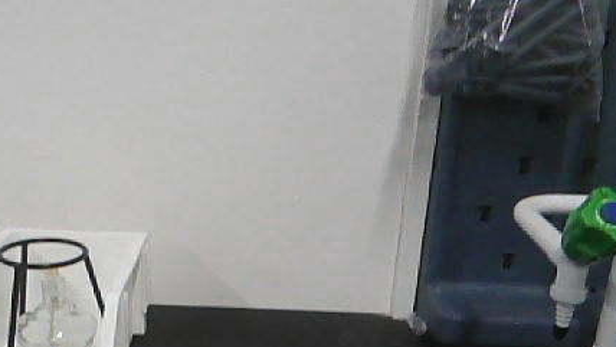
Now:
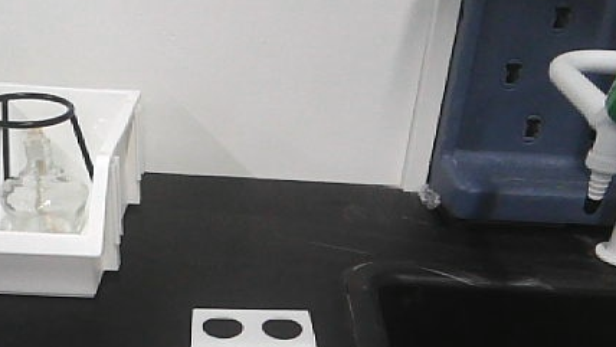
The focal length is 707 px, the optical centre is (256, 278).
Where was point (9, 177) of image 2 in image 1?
[24, 312]
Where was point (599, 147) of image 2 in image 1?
[560, 280]
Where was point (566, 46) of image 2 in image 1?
[530, 190]
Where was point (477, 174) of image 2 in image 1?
[459, 303]
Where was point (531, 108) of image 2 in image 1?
[505, 244]
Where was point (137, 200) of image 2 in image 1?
[142, 331]
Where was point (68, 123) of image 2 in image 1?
[82, 263]
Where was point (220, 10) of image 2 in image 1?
[220, 162]
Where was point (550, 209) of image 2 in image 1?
[529, 335]
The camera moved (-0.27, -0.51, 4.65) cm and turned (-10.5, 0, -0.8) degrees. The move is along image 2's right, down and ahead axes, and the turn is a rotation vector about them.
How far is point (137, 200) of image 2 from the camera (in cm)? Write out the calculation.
Match in image 1: (142, 331)
Lens distortion: small
Without the rotation = (142, 331) rotated by (10.5, 0, 0.8) degrees = (142, 199)
Shift in x = 142 - 137 = 5 px, too small to triangulate
Depth ≈ 74.4 cm
